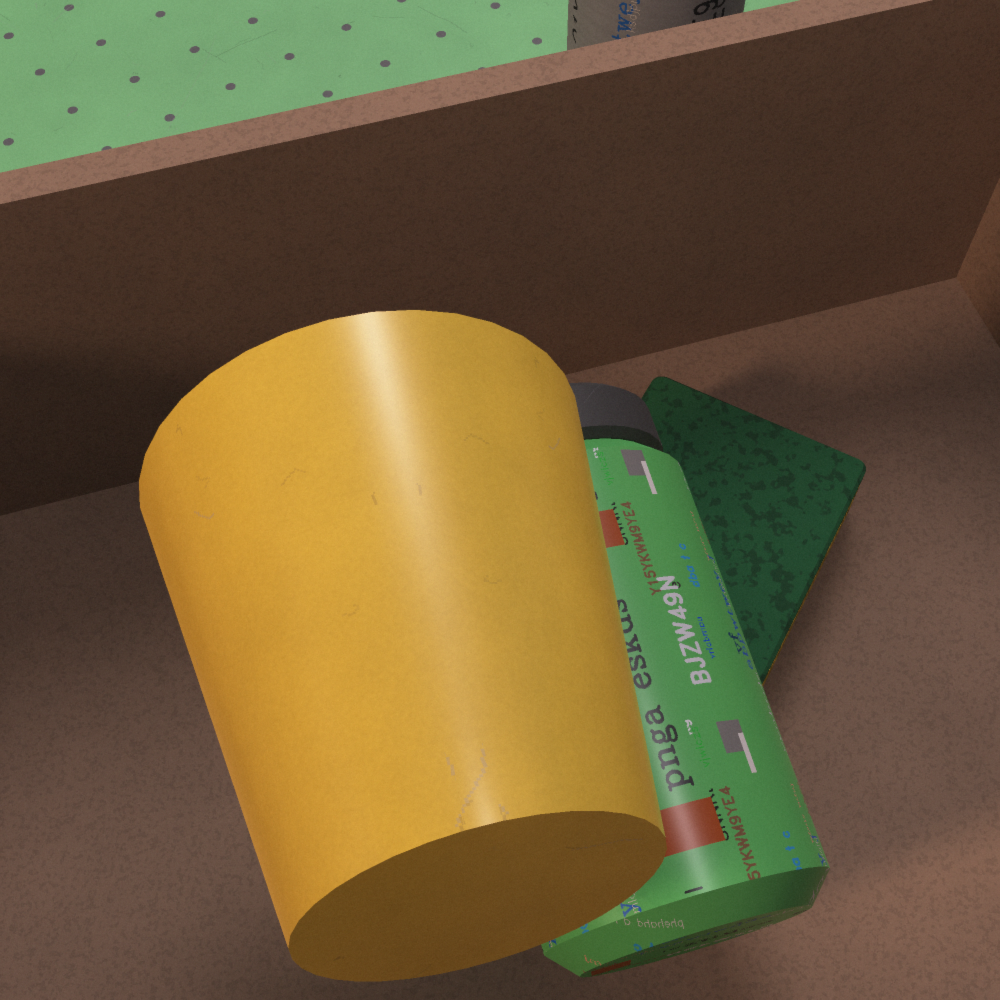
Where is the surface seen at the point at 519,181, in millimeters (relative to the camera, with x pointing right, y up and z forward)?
(5, 80, 323)

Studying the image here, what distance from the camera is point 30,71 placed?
480 millimetres

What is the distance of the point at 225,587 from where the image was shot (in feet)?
0.670

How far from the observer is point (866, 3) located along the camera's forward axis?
31.1 cm

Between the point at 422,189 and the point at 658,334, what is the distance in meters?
0.109

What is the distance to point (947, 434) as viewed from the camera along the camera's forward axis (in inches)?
15.20

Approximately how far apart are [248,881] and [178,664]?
0.211 feet

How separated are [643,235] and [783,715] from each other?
0.136 meters

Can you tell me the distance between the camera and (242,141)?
29.1cm

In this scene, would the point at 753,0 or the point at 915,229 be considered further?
the point at 753,0

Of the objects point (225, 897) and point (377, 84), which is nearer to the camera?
point (225, 897)

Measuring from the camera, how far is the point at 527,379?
0.736ft

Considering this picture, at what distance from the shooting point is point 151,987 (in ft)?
1.015

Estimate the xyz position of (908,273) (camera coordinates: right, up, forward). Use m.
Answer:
(0.130, 0.072, 0.407)

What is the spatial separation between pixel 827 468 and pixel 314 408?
0.189 metres

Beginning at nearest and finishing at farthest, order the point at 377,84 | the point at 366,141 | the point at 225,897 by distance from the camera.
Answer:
the point at 366,141, the point at 225,897, the point at 377,84

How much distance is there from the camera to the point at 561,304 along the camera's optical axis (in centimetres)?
37.0
